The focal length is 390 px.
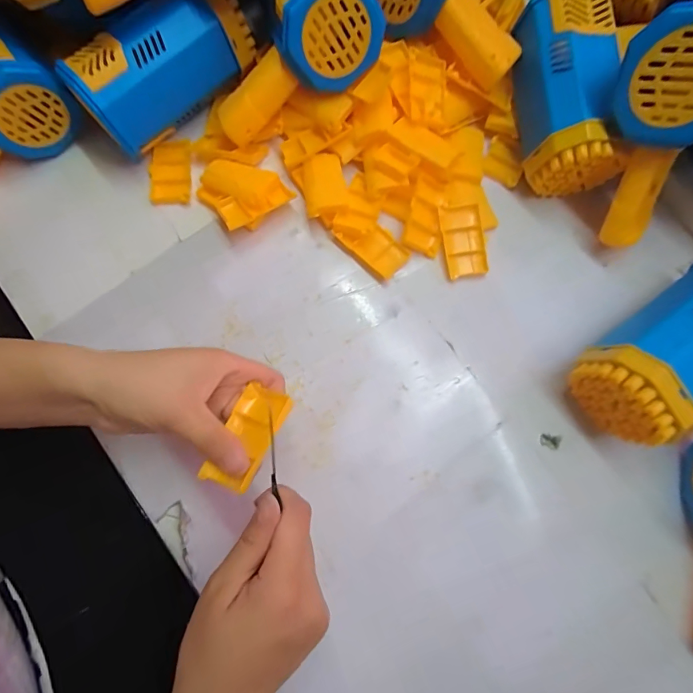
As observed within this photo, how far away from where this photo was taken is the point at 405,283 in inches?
13.67

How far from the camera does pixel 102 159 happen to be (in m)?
0.376

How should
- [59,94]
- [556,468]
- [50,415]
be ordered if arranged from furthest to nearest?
[59,94] > [556,468] > [50,415]

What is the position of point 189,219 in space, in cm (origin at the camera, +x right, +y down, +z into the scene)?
(-14.3, -11.6, 35.9)

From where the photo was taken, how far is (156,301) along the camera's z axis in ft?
1.132

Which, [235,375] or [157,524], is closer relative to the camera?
[235,375]

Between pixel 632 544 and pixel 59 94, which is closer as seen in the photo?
pixel 632 544

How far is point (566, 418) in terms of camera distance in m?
0.315

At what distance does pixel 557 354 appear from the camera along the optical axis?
0.329m

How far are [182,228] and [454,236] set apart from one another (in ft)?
0.804

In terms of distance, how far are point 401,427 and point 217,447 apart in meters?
0.149

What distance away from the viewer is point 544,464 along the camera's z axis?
0.305 meters

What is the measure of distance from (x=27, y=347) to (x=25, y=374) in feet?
0.066

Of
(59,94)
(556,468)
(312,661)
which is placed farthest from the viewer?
(59,94)

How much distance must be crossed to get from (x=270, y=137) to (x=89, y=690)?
0.731 metres

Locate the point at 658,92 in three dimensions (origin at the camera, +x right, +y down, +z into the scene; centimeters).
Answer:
(21.1, -17.1, 26.5)

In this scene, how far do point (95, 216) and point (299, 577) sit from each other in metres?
0.362

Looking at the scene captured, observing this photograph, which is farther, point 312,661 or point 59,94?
point 59,94

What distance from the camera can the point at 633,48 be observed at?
26.1cm

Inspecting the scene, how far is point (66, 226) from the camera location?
14.52 inches

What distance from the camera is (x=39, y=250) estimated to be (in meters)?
0.361

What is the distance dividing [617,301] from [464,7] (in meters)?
0.281

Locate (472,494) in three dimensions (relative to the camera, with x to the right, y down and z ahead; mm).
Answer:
(97, 114, 304)
